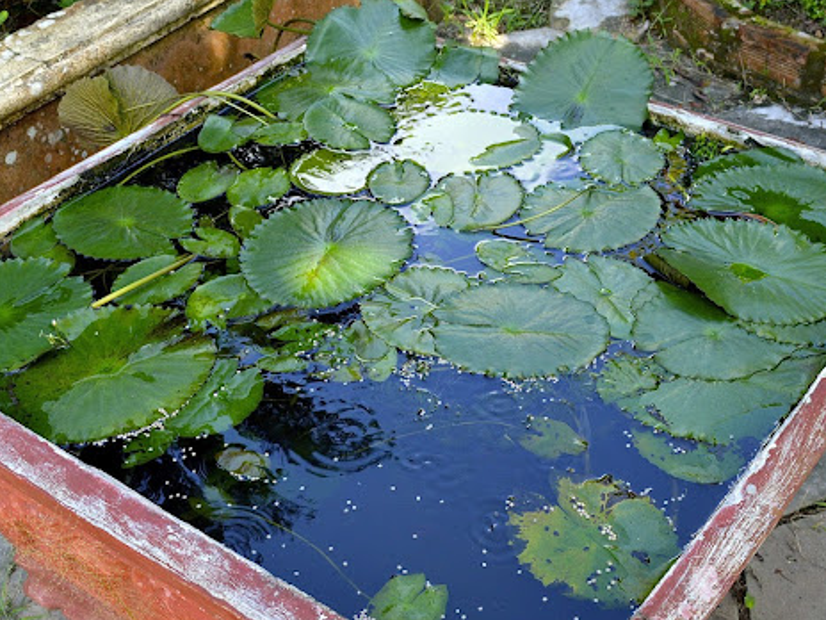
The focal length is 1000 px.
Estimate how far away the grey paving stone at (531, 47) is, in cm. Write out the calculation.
Opposite edges: (497, 45), (560, 36)
Physical span ≈ 16.1 cm
Apparent span = √((560 − 497)² + (45 − 36)²) = 64 px
Depth = focal length × physical span ÷ apparent span = 1000 × 16.1 ÷ 64 = 251.6 cm
